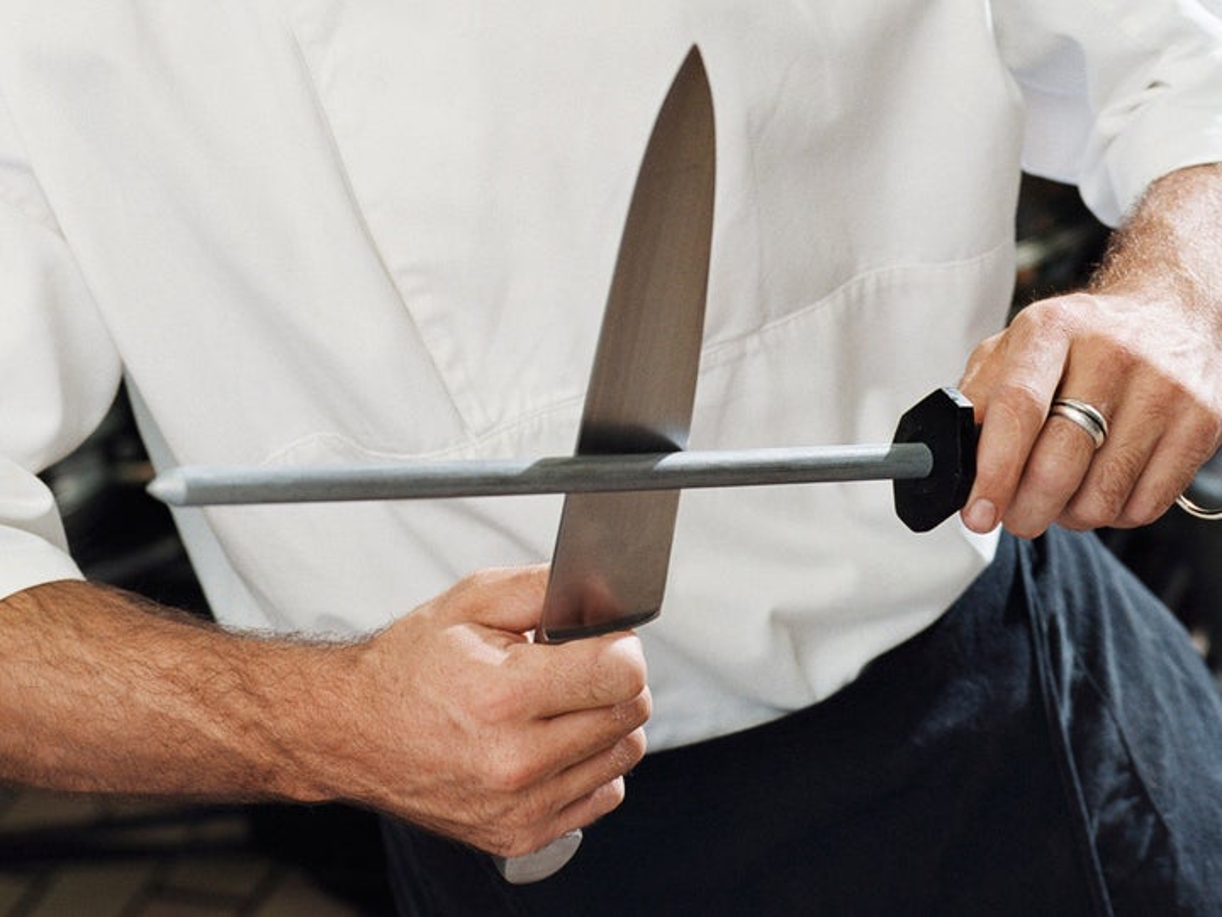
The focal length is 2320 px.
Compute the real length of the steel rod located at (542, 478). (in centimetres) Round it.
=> About 27 cm.
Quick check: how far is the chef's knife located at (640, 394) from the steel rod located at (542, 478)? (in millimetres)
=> About 70 mm apart.
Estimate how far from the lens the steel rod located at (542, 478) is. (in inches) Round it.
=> Around 32 in.
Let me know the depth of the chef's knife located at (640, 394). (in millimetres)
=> Approximately 859 mm.
